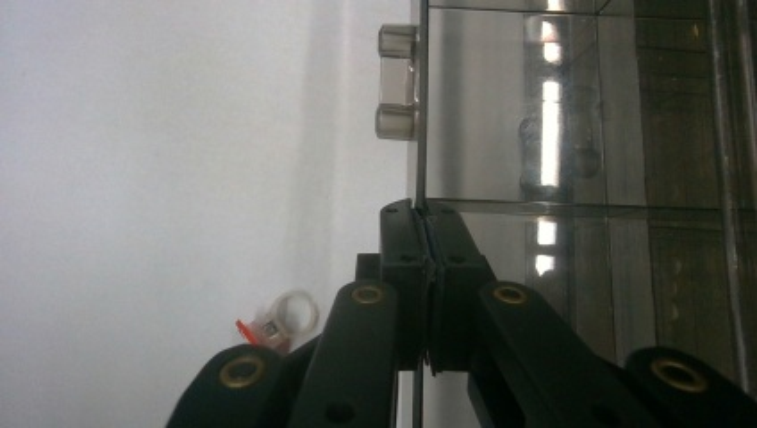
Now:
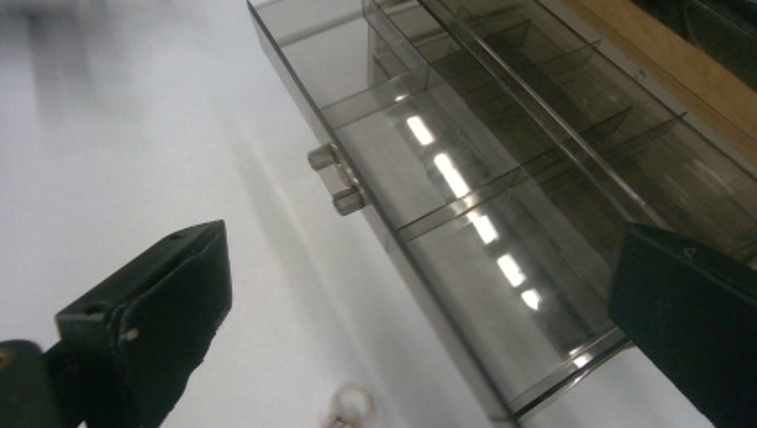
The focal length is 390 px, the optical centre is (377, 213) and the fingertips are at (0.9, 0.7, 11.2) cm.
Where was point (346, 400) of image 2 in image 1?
[292, 306]
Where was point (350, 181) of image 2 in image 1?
[412, 97]
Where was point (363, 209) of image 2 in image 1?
[407, 142]
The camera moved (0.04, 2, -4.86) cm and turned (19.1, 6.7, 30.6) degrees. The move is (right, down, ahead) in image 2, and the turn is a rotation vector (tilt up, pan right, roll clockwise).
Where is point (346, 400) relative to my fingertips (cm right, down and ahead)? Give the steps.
Same point in image 1: (292, 306)
Lens distortion: small
With the camera's turn undone = (292, 306) rotated by (-19.1, -6.7, -30.6) degrees = (336, 513)
Shift in y = 513 - 400 = 113 px
Pixels from centre = 513 - 213 = 300 px
Depth = (focal length * move down - pixels from centre * move ahead) / shift = (390 * 2 - 300 * (-4.86)) / 113 = (780 - (-1458)) / 113 = 2238 / 113 = 19.8 cm
Right of the camera = (x - centre x) * depth / focal length = (346 - 377) * 19.8 / 390 = -1.6 cm
Down from the camera = (y - centre y) * depth / focal length = (400 - 213) * 19.8 / 390 = 9.5 cm
Offset = (right, down, depth) - fingertips = (-1.6, 9.5, 19.8) - (0.9, 0.7, 11.2) = (-2.5, 8.8, 8.6) cm
Between the fingers? no
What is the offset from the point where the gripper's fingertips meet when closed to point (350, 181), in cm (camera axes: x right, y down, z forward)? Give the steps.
Same point in image 1: (412, 97)
Lens distortion: small
With the camera's turn undone = (412, 97) rotated by (-19.1, -6.7, -30.6) degrees = (339, 235)
Shift in y = 235 - 181 = 54 px
Pixels from centre = 235 - 213 = 22 px
Depth = (focal length * move down - pixels from centre * move ahead) / shift = (390 * 2 - 22 * (-4.86)) / 54 = (780 - (-106.92)) / 54 = 886.92 / 54 = 16.4 cm
Right of the camera = (x - centre x) * depth / focal length = (350 - 377) * 16.4 / 390 = -1.1 cm
Down from the camera = (y - centre y) * depth / focal length = (181 - 213) * 16.4 / 390 = -1.3 cm
Offset = (right, down, depth) - fingertips = (-1.1, -1.3, 16.4) - (0.9, 0.7, 11.2) = (-2.0, -2.0, 5.2) cm
Between the fingers? no
